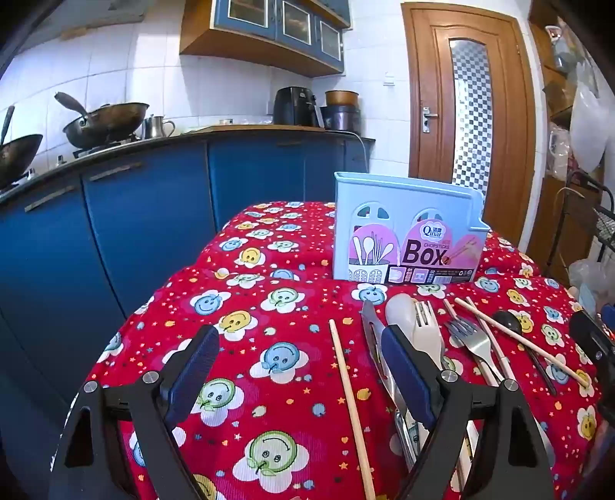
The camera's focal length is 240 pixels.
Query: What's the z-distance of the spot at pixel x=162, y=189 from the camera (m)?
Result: 0.548 m
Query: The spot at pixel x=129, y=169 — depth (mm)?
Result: 445 mm
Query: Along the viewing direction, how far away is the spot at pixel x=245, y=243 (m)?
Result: 0.337 m
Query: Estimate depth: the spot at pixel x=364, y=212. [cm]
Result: 22.2 cm
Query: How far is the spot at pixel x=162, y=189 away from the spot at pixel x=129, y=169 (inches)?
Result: 4.8 in
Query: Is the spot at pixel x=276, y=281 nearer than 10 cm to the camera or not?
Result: no
